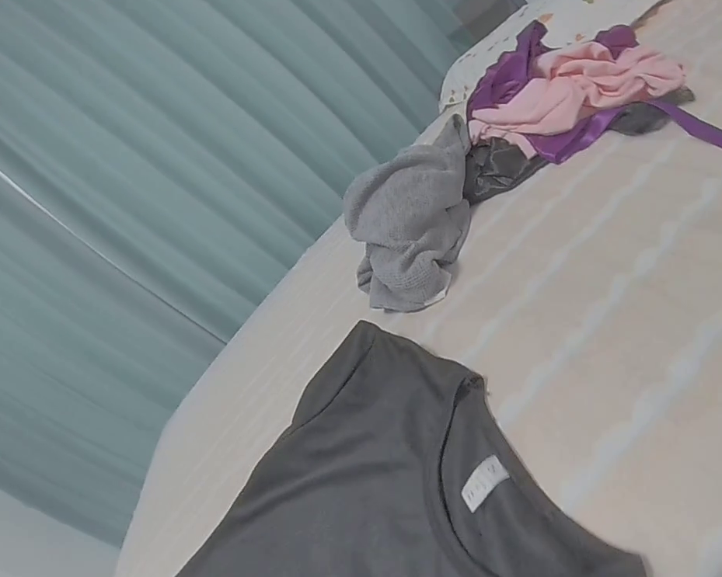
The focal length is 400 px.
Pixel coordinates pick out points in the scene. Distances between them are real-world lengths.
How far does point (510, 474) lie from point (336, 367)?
21.5 centimetres

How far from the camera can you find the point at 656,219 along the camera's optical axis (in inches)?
9.94

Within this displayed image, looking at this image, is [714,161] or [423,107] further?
[423,107]

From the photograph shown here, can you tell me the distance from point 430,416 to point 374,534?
9.5cm

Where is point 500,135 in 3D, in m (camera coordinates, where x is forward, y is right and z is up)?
(0.499, 0.170, 0.202)

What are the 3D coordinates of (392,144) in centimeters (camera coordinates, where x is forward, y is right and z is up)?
(163.1, 11.2, 58.0)

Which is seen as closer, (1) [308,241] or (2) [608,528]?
(2) [608,528]

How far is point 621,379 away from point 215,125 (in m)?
1.638

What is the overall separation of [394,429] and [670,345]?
20.6cm

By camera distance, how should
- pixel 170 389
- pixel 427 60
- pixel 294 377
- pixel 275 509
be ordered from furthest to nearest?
pixel 170 389
pixel 427 60
pixel 294 377
pixel 275 509

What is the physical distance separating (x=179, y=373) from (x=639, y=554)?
1.948 meters

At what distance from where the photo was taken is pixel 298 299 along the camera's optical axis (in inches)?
37.28

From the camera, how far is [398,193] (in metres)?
0.474

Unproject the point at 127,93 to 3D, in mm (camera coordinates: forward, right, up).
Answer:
(1421, -871, 758)

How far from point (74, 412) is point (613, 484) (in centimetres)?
231.1

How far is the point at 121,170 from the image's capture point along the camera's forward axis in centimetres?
150.6

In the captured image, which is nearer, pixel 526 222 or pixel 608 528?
pixel 608 528

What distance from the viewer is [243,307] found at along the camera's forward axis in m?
1.741

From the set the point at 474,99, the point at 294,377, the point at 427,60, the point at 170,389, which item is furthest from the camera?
the point at 170,389

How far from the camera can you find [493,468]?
0.205 meters

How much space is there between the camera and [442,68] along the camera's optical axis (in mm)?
1570

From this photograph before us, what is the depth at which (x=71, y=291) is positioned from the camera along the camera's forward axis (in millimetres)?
1605

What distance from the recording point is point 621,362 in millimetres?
198
